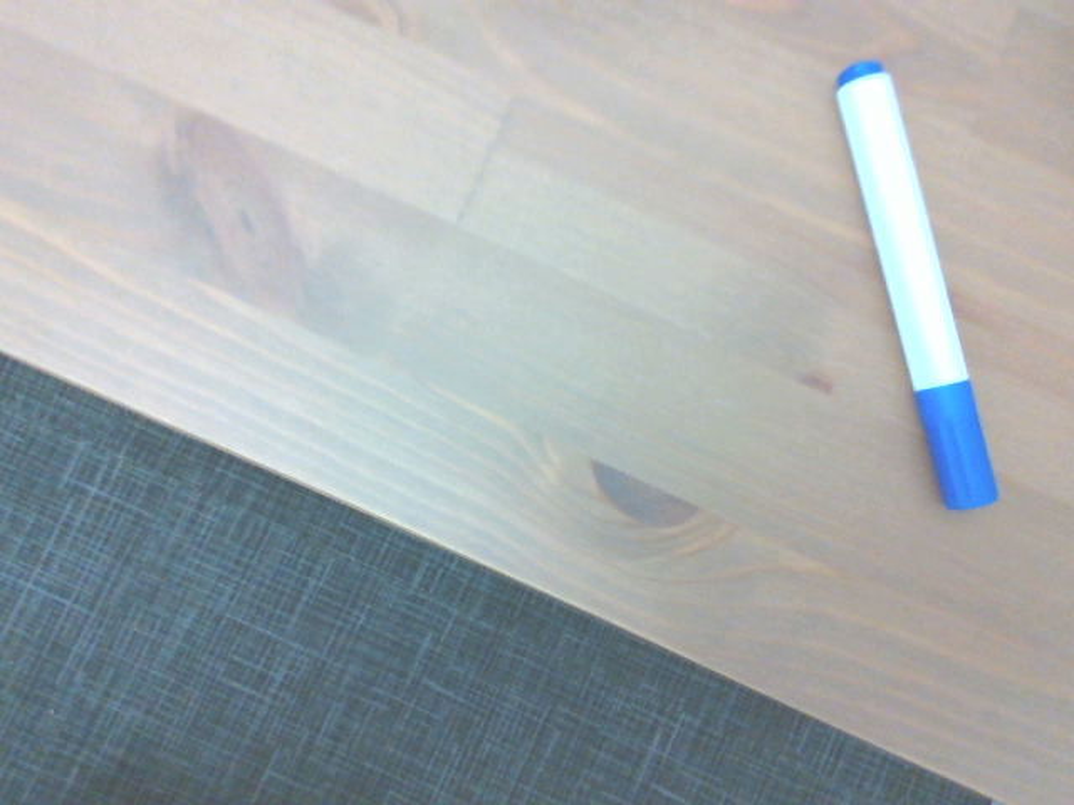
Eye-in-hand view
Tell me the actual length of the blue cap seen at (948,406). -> 3.4 centimetres
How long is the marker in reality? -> 12.9 centimetres
